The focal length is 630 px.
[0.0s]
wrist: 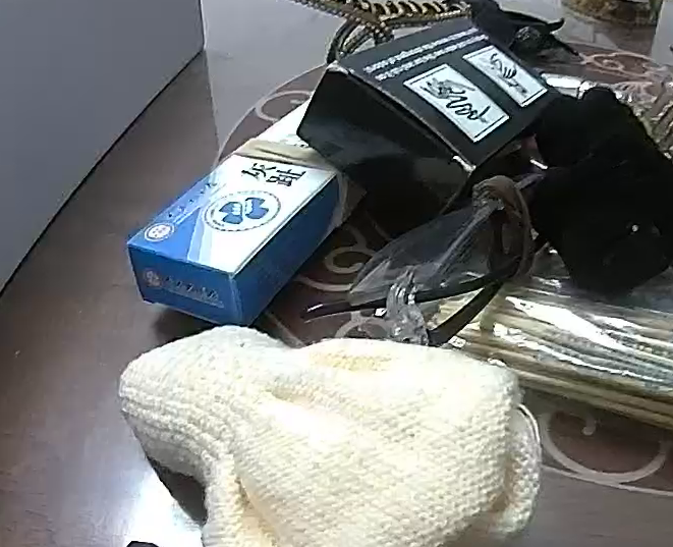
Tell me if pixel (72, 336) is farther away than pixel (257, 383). Yes.
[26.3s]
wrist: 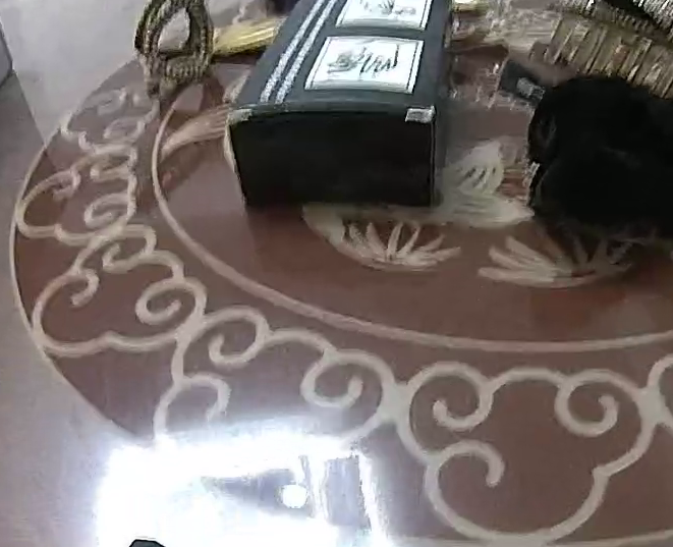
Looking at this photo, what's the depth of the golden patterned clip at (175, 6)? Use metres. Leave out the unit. 0.261
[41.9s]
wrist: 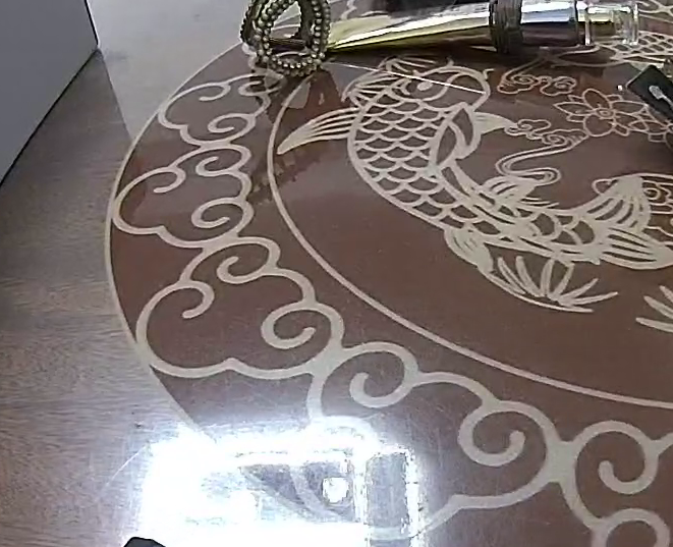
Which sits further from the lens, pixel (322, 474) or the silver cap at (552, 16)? silver cap at (552, 16)
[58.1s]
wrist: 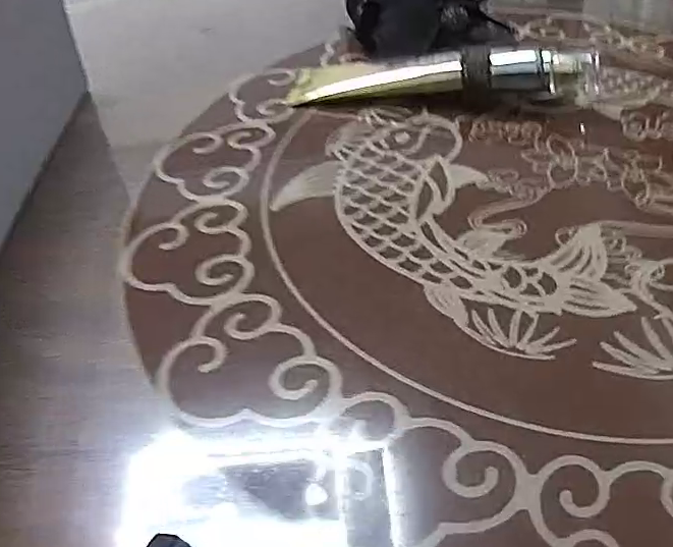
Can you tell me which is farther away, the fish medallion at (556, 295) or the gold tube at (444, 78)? gold tube
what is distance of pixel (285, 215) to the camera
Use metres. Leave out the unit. 0.238
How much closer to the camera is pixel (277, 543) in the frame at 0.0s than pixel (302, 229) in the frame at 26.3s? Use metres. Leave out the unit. 0.084
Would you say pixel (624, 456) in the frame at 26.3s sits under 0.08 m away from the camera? No.
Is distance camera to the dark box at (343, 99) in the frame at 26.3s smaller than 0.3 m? Yes.
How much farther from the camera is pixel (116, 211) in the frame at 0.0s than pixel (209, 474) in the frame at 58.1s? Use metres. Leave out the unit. 0.099
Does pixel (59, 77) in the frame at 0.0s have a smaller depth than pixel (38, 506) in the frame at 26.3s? No.
